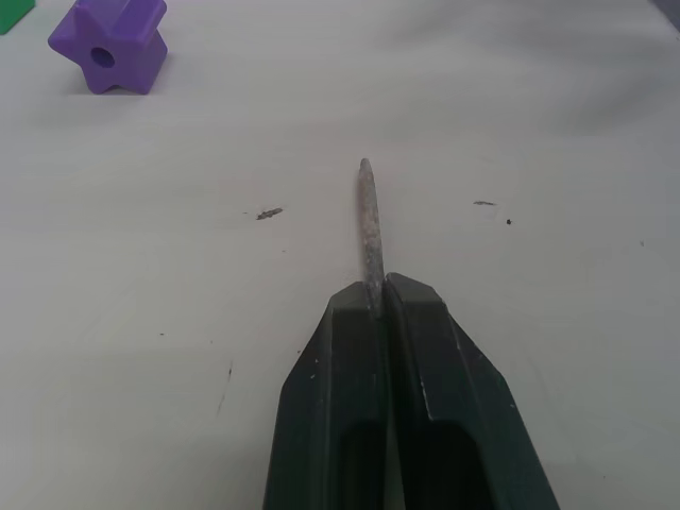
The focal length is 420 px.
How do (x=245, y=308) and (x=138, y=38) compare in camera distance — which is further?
(x=138, y=38)

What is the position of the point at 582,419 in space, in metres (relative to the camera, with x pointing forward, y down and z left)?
(0.088, 0.035, -0.052)

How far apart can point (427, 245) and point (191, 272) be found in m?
0.064

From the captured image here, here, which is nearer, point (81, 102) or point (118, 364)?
point (118, 364)

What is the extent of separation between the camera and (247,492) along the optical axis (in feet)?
0.266

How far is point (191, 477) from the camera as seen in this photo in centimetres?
8.3

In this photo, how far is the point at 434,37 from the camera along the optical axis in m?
0.180

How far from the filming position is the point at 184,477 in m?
0.083

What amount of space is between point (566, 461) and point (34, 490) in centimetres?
10.5

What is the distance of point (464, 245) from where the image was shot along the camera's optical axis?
11.5 centimetres

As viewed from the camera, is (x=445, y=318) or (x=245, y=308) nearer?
(x=445, y=318)

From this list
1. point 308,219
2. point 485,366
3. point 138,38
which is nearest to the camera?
point 485,366

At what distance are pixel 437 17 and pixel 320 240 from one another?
0.450 ft

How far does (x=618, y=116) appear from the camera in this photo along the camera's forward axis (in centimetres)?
14.9

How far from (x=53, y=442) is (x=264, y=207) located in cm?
7.5

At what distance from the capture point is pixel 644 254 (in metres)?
0.113

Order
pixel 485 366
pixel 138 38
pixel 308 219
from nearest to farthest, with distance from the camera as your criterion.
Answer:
1. pixel 485 366
2. pixel 308 219
3. pixel 138 38

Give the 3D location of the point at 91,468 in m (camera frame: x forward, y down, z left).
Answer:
(0.083, 0.043, 0.050)

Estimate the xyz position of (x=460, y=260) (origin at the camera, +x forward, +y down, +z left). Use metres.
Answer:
(0.112, 0.002, -0.032)

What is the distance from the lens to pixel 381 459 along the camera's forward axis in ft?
0.210

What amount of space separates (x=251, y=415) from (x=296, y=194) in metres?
0.065

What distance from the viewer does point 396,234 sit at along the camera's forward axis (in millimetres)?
118

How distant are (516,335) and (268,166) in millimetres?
88
